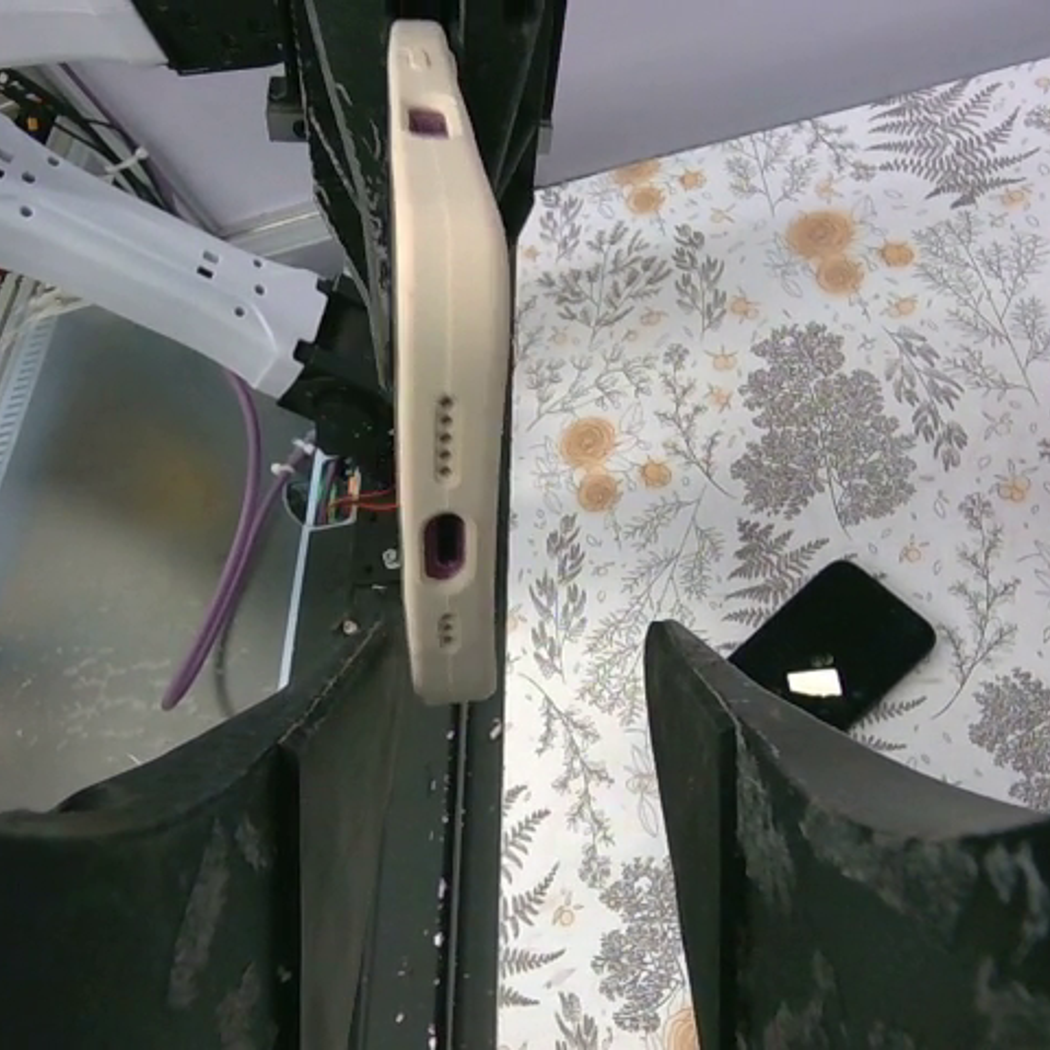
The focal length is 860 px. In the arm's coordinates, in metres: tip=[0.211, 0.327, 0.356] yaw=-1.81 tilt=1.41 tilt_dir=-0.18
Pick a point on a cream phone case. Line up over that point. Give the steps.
Cream phone case: at (447, 228)
Going straight down, the gripper lands at: (516, 645)
Offset right in the picture ≈ 0.016 m (measured parallel to the ground, though from here the point appears left of the landing spot)
Offset up in the picture ≈ 0.020 m
Picture right, in the arm's axes = (cos(yaw), sin(yaw)) = (cos(-1.81), sin(-1.81)) = (-0.237, -0.972)
Picture up, in the arm's axes = (-sin(yaw), cos(yaw)) = (0.972, -0.237)
Move = offset right * picture right + offset up * picture up = 0.016 * (-0.237, -0.972) + 0.020 * (0.972, -0.237) = (0.016, -0.020) m
Goal = tip + move = (0.211, 0.327) + (0.016, -0.020) = (0.227, 0.307) m
Length of the move = sqrt(0.016^2 + (-0.020)^2) = 0.026 m
Lined up already (within 0.02 m)? 0.026 >= 0.02, so no
